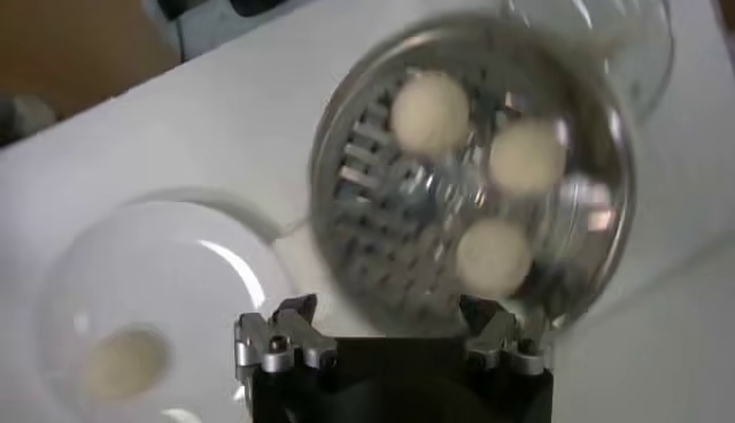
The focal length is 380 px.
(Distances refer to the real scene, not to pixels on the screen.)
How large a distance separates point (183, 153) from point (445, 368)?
1.498 feet

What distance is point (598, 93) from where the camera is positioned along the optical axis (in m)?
0.344

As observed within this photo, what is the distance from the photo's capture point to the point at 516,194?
1.293 feet

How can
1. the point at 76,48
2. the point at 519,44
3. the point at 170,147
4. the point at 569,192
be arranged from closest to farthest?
1. the point at 519,44
2. the point at 569,192
3. the point at 170,147
4. the point at 76,48

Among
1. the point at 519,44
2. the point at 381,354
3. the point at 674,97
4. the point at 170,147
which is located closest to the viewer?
the point at 381,354

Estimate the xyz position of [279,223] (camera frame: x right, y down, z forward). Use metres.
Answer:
(-0.124, 0.014, 0.507)

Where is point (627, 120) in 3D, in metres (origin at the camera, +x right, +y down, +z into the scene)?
(0.392, -0.142, 0.571)

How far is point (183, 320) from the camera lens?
49.1cm

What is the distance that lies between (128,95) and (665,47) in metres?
0.771

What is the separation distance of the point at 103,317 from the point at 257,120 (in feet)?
1.054

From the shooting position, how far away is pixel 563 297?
1.154ft

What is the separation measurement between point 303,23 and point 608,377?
699mm

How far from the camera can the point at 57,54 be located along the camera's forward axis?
39.64 inches

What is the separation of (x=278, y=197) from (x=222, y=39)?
24.52 inches

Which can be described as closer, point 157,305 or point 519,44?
point 519,44

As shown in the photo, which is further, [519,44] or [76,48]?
[76,48]

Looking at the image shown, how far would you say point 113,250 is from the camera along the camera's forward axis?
467 mm

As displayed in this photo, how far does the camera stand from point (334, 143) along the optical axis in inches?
14.34

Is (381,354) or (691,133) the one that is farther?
(691,133)

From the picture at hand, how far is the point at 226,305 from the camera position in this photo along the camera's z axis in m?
0.496

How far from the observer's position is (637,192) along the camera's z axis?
1.915ft

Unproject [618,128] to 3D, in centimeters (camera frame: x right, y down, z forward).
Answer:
(22.7, -7.8, 34.3)

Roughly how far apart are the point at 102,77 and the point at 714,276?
1492 millimetres
